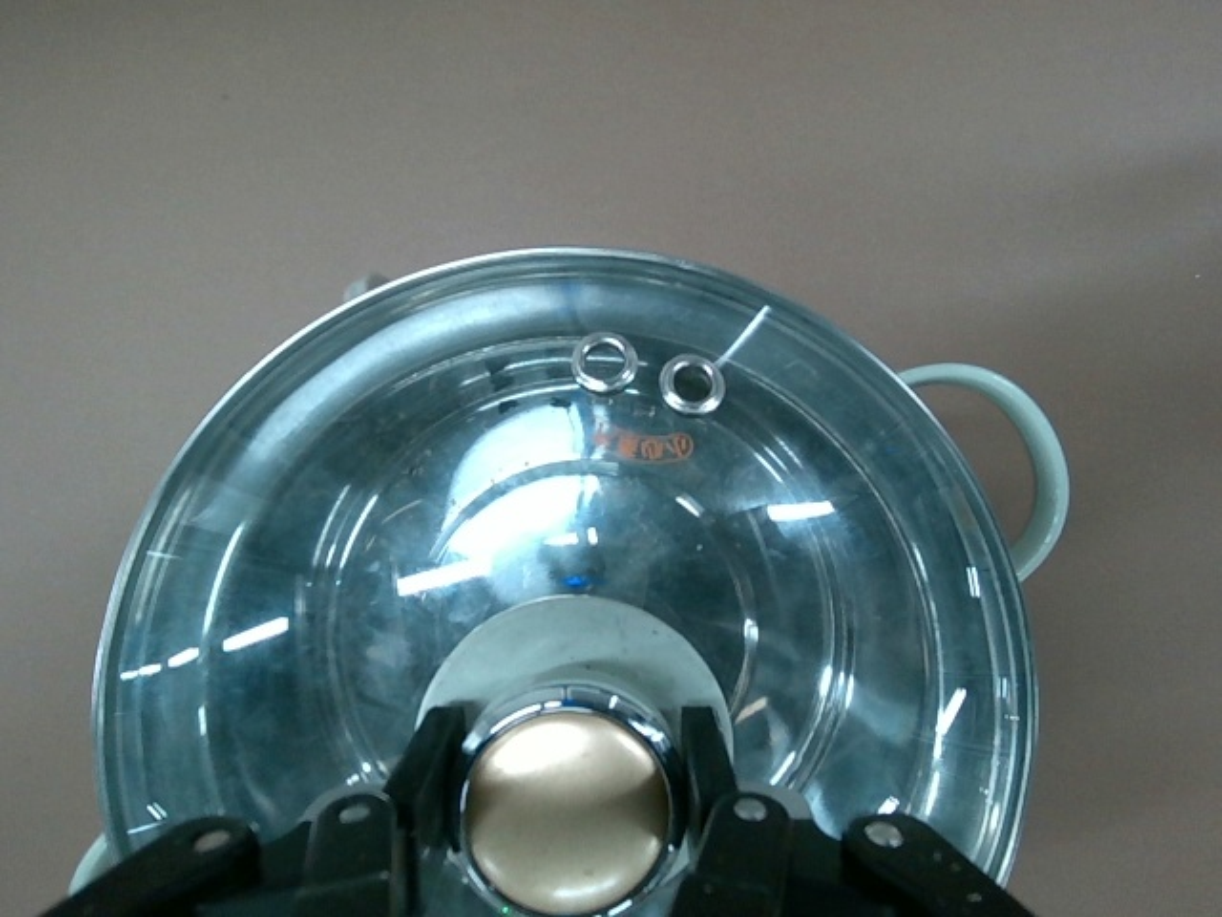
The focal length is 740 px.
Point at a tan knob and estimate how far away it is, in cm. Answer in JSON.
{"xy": [566, 820], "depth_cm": 14.1}
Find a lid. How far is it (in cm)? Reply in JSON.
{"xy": [506, 430], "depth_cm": 20.6}
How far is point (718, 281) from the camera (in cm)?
18.9
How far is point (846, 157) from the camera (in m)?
0.34
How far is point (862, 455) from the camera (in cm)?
20.3
